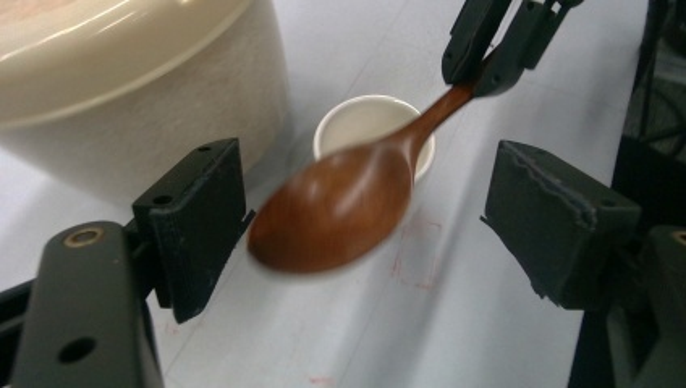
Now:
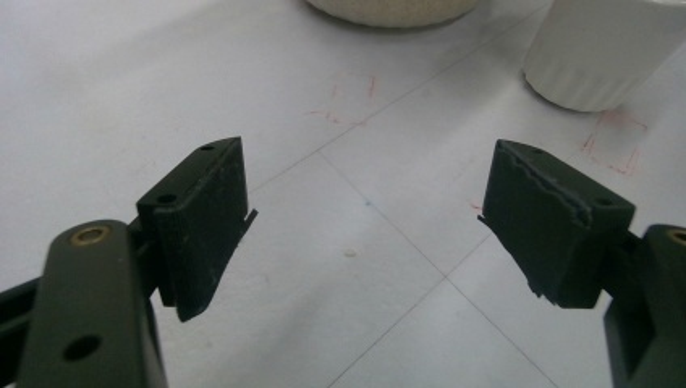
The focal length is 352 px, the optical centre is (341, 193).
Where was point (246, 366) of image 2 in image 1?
out of view
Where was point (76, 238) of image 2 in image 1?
on the gripper
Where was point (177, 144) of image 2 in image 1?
out of view
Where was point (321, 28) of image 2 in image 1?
hidden
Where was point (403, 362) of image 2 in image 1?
out of view
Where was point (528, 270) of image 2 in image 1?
on the gripper
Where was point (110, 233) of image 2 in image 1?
on the gripper
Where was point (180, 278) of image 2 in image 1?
on the gripper
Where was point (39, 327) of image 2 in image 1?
on the gripper
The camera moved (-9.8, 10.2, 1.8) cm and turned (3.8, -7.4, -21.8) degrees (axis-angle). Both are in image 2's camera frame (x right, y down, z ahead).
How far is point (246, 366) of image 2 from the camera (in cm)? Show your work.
In image 1: out of view, so can't triangulate
Depth by eye ≈ 13.4 cm
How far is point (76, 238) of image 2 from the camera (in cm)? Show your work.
In image 1: it moves with the camera, so can't triangulate
Depth by eye ≈ 7.1 cm
